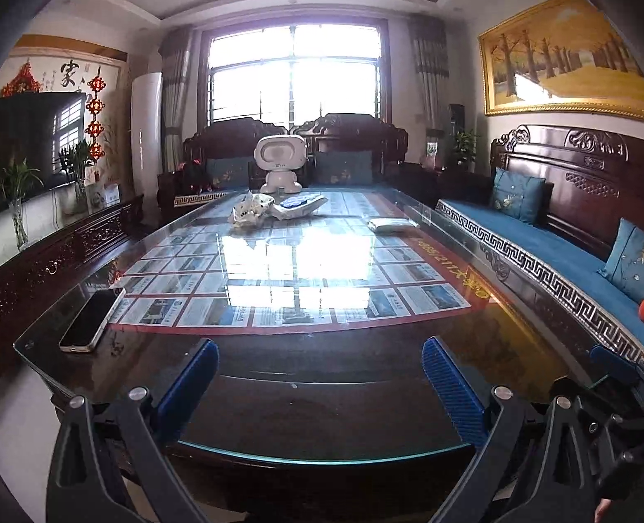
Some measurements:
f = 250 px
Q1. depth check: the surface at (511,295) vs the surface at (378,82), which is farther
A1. The surface at (378,82)

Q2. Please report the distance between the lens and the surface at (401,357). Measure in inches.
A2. About 9.5 inches

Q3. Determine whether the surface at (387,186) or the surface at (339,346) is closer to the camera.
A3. The surface at (339,346)

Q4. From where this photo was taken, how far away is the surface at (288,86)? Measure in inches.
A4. About 83.4 inches

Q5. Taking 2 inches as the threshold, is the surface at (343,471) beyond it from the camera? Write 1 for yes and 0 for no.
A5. 1

